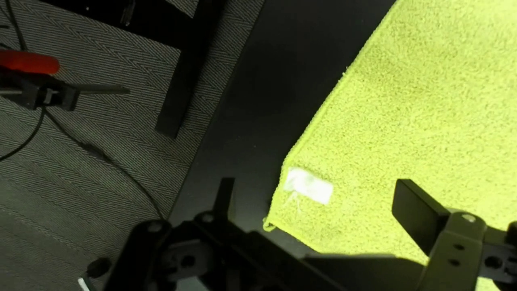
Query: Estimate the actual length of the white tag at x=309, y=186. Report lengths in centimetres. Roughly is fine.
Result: 4 cm
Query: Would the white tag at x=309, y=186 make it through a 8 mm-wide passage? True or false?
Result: false
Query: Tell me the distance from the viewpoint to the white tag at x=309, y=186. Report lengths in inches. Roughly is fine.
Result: 9 in
